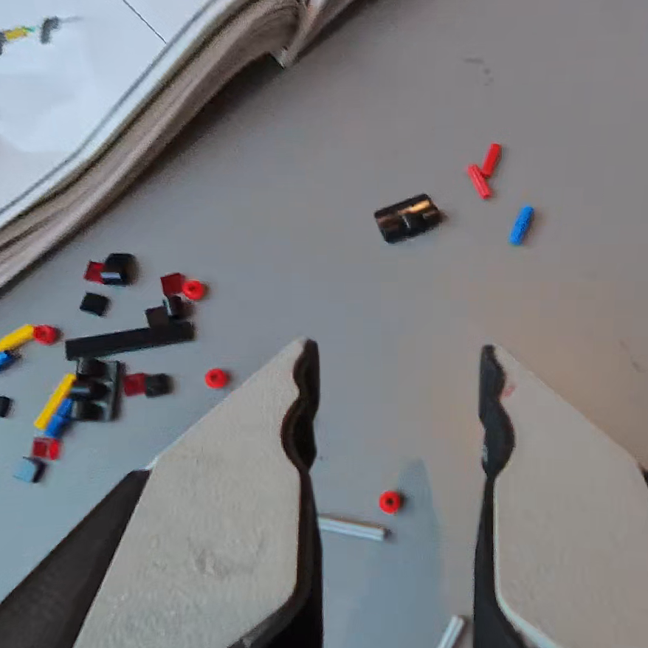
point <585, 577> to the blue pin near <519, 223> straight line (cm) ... 19.2
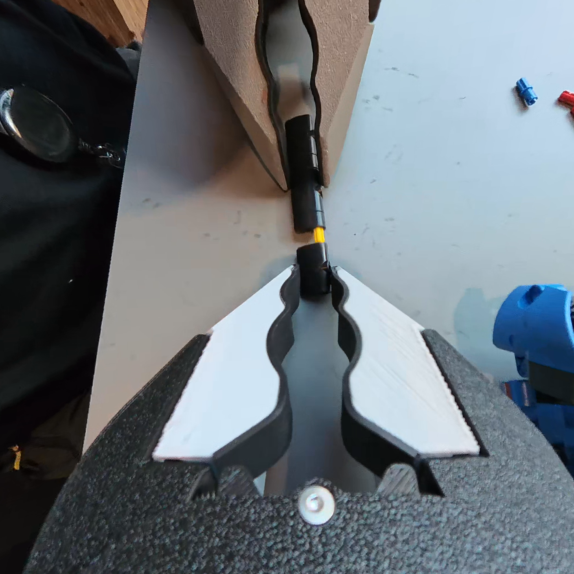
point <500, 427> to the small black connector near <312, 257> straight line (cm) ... 10.3
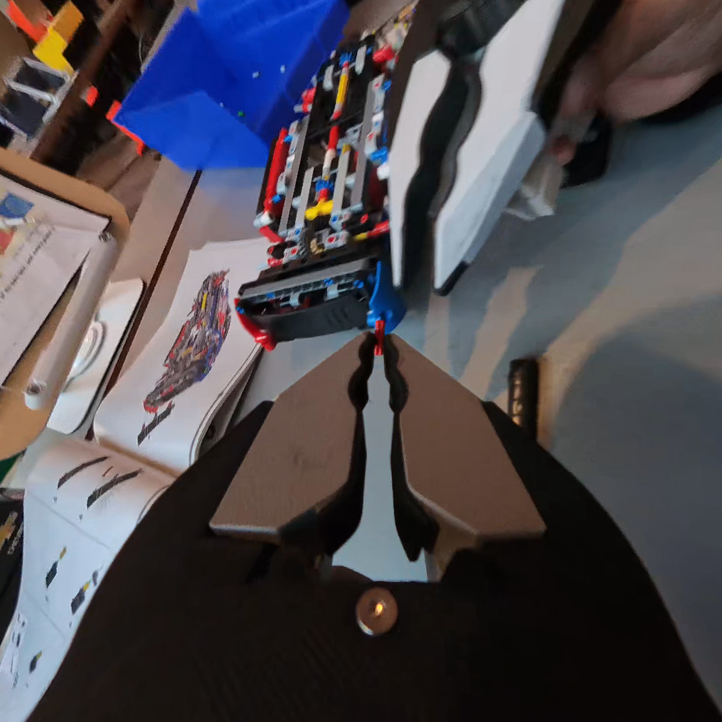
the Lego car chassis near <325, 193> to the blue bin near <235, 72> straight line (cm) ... 53.8
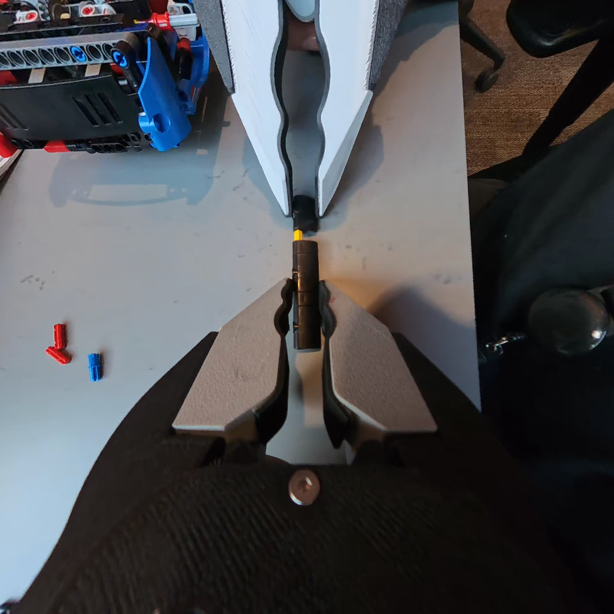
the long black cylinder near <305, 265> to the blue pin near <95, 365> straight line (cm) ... 13.5
